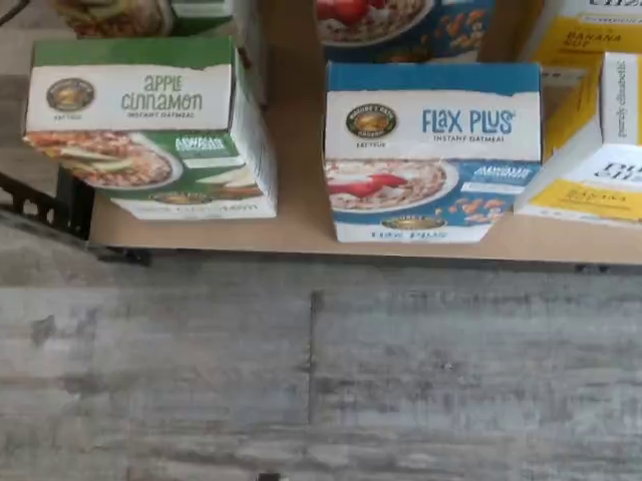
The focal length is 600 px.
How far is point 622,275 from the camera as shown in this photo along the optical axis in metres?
0.605

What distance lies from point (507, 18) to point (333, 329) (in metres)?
0.349

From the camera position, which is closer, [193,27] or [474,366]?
[193,27]

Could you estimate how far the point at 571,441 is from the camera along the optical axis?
58.3 cm

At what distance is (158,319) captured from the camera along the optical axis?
62.9 centimetres

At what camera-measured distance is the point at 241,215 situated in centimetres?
53.6

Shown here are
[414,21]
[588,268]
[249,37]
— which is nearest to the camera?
[414,21]

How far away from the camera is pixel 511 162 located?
0.344 metres

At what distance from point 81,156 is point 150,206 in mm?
114

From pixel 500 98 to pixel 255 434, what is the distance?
0.408 m

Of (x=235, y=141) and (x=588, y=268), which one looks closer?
(x=235, y=141)

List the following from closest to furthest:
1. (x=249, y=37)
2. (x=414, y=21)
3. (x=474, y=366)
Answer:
(x=414, y=21)
(x=249, y=37)
(x=474, y=366)

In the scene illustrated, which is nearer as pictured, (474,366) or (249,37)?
(249,37)

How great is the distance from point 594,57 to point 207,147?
33.5cm

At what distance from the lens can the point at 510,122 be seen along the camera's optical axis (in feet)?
1.138

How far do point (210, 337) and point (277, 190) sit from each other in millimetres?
175

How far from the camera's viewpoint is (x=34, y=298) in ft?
2.108

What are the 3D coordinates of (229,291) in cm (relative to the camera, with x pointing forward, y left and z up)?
(62.8, 10.5, -4.1)

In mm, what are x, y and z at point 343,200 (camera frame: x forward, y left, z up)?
(416, -10, 35)

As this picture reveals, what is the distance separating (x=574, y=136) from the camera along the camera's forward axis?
1.277ft

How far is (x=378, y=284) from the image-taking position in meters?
0.619

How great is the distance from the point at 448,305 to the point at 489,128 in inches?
11.58

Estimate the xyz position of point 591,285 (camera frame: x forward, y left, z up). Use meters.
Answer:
(0.607, -0.261, -0.034)
